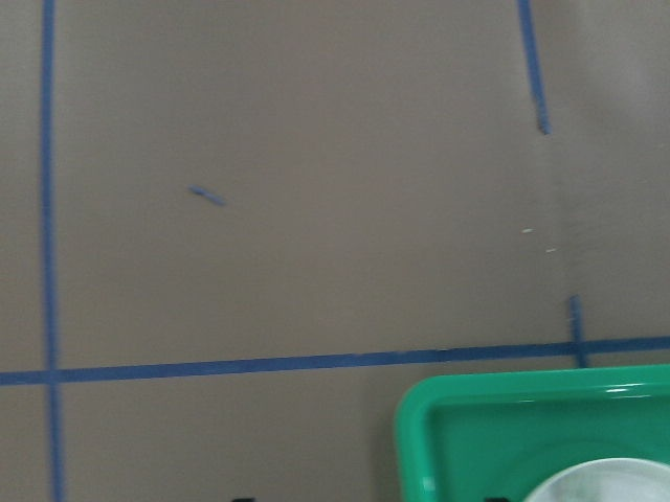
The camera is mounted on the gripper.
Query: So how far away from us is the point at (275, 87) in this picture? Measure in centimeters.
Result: I'd estimate 39.5 cm.
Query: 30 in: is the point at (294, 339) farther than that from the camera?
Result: No.
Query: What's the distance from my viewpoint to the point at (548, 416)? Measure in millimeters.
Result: Close to 356 mm.
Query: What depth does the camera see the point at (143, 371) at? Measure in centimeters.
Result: Looks like 36.3 cm.
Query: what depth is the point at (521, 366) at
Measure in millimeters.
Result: The camera is 364 mm from the point at (521, 366).
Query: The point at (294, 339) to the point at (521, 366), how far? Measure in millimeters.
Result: About 171 mm, straight-line.
